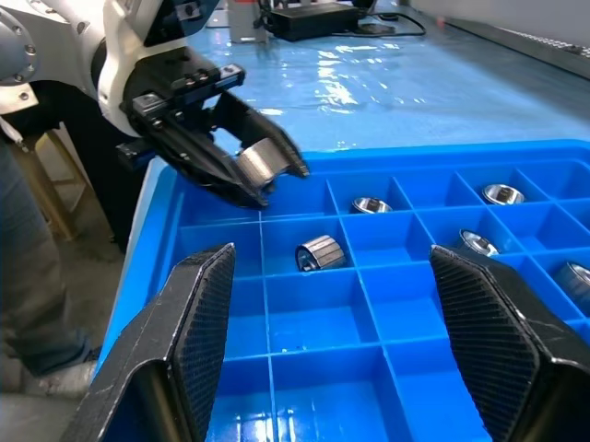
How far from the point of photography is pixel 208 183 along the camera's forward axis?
19.7 cm

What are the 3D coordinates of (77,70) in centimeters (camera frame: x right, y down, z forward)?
(-13.9, -10.0, 23.1)

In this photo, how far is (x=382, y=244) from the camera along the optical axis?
0.864ft

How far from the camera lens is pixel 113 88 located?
7.82 inches

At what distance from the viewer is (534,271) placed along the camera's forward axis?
0.220 meters

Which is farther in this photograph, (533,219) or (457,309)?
(533,219)

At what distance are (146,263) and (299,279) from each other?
8.5 centimetres

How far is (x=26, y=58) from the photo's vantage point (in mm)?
230

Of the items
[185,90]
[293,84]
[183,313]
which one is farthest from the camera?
[293,84]

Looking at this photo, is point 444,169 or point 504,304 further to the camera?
point 444,169

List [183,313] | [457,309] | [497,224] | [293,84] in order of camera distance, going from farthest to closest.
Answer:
1. [293,84]
2. [497,224]
3. [457,309]
4. [183,313]

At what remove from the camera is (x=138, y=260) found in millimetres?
195

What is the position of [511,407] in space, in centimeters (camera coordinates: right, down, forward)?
(4.0, 3.4, 6.6)

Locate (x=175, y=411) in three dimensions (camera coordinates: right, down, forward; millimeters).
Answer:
(-20, 32, 63)

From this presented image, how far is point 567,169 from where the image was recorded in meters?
0.300

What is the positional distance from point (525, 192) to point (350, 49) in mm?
603

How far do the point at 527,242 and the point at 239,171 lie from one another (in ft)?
0.726

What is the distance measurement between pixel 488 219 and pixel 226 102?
200 mm

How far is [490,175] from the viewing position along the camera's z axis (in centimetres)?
29.8

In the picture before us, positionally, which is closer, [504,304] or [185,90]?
[504,304]

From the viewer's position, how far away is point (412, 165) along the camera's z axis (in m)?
0.287

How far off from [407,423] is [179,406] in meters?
0.120

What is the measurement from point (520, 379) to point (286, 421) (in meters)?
0.139
